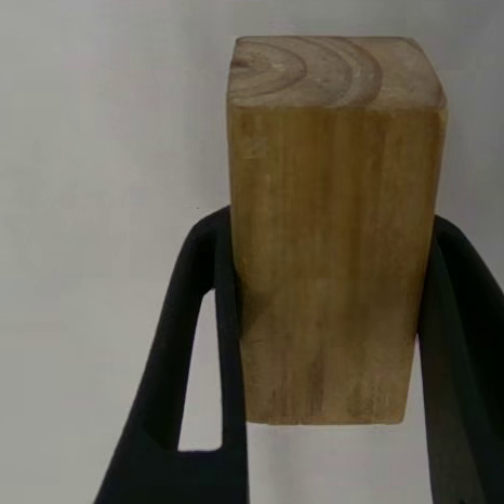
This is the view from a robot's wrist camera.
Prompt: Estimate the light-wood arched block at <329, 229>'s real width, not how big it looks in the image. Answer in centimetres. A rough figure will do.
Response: Something like 3 cm.

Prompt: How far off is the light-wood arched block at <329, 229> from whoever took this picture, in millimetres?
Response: Somewhere near 103 mm.

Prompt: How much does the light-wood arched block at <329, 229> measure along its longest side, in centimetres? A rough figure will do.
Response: 7 cm end to end.

